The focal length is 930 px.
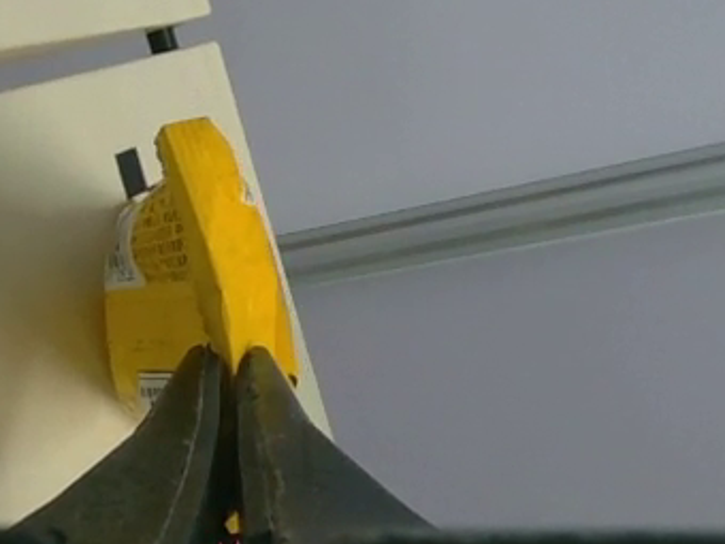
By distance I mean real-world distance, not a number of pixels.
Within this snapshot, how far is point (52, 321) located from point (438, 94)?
0.45 meters

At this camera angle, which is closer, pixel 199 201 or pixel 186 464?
pixel 186 464

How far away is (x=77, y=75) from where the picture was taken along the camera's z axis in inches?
8.89

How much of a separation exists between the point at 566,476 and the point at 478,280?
0.474 ft

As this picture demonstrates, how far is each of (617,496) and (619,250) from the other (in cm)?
16.4

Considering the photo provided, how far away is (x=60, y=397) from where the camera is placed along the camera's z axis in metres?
0.20

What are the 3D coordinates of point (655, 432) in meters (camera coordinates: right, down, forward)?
(0.186, 0.103, 0.635)

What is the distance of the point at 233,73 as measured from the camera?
601 millimetres

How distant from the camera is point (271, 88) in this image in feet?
2.00

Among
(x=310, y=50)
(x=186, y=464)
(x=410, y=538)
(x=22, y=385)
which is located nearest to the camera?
(x=410, y=538)

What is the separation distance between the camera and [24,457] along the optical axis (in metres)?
0.18

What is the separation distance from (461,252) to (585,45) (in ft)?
0.54

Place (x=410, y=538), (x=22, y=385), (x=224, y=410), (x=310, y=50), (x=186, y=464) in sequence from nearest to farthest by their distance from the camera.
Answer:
1. (x=410, y=538)
2. (x=186, y=464)
3. (x=224, y=410)
4. (x=22, y=385)
5. (x=310, y=50)

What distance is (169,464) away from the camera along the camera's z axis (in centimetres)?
8.8

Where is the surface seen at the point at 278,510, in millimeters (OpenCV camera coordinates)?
(-7, 20, 77)

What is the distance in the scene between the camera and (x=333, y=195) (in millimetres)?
676

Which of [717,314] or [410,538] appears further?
[717,314]

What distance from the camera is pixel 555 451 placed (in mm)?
653

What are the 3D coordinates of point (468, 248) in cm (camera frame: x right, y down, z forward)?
(7.1, -1.7, 66.3)

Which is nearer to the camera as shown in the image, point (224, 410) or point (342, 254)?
point (224, 410)

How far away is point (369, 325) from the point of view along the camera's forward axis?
2.206 ft

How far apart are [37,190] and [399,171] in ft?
1.54

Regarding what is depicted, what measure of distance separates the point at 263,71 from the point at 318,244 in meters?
0.14
